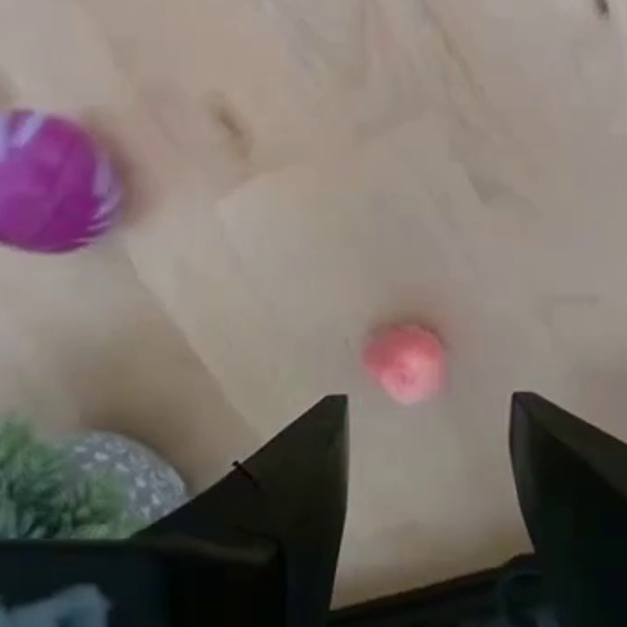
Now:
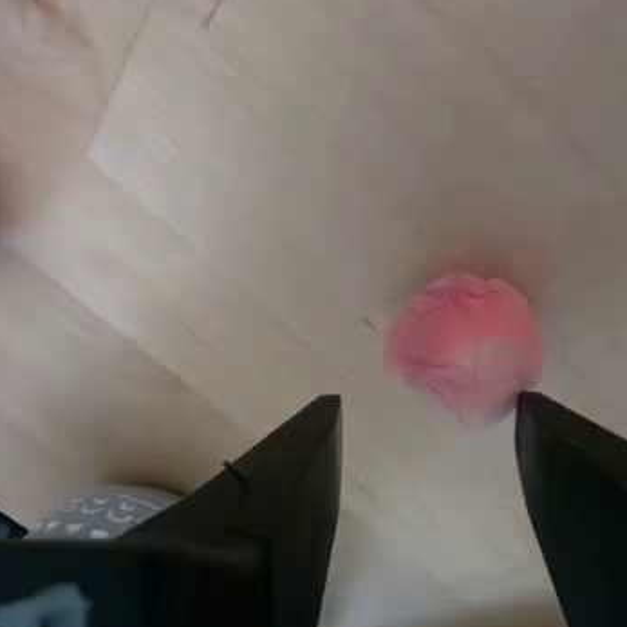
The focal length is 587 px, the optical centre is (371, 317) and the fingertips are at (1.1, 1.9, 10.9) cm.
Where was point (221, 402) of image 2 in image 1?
[225, 384]
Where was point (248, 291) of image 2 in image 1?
[273, 307]
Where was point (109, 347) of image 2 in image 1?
[151, 323]
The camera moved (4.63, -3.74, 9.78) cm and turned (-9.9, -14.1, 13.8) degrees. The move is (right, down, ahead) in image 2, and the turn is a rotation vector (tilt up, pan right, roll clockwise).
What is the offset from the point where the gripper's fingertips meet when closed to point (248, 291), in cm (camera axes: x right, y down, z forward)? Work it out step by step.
In image 1: (273, 307)
Lens distortion: small
Without the rotation = (273, 307) rotated by (9.9, 14.1, -13.8) degrees = (405, 212)
Disparity in x = 405 - 248 = 157 px
Pixels from centre = 405 - 371 = 34 px
Depth = (focal length * move right - pixels from centre * move ahead) / disparity = (587 * 4.63 - 34 * 9.78) / 157 = (2717.81 - 332.52) / 157 = 2385.29 / 157 = 15.2 cm
Right of the camera = (x - centre x) * depth / focal length = (248 - 371) * 15.2 / 587 = -3.2 cm
Down from the camera = (y - centre y) * depth / focal length = (291 - 317) * 15.2 / 587 = -0.7 cm
From the fingertips = (right, down, depth) - fingertips = (-3.2, -0.7, 15.2) - (1.1, 1.9, 10.9) = (-4.3, -2.6, 4.3) cm
Between the fingers? no
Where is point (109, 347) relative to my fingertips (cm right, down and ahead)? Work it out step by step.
In image 1: (151, 323)
Lens distortion: small
Without the rotation = (151, 323) rotated by (9.9, 14.1, -13.8) degrees = (298, 257)
Disparity in x = 298 - 109 = 189 px
Pixels from centre = 298 - 371 = -73 px
Depth = (focal length * move right - pixels from centre * move ahead) / disparity = (587 * 4.63 - (-73) * 9.78) / 189 = (2717.81 - (-713.94)) / 189 = 3431.75 / 189 = 18.2 cm
Right of the camera = (x - centre x) * depth / focal length = (109 - 371) * 18.2 / 587 = -8.1 cm
Down from the camera = (y - centre y) * depth / focal length = (347 - 317) * 18.2 / 587 = 0.9 cm
From the fingertips = (right, down, depth) - fingertips = (-8.1, 0.9, 18.2) - (1.1, 1.9, 10.9) = (-9.2, -1.0, 7.3) cm
Between the fingers? no
